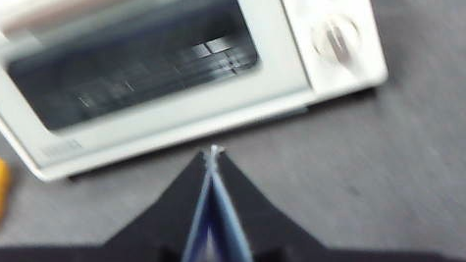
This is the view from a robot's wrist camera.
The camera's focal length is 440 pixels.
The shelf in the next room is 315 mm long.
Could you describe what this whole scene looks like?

A white countertop appliance with a dark window and a round knob sits tilted across the top of the view on a grey surface. A dark, pointed shape with pale bluish edges reaches up from the bottom centre. A bit of something yellow-orange shows at the left edge.

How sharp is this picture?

Quite blurry and soft

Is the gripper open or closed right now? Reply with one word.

Closed

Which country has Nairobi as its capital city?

Nairobi is the capital of Kenya.

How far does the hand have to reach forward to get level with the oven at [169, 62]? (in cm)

26.1 cm

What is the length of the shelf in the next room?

The shelf in the next room is 315 mm long.

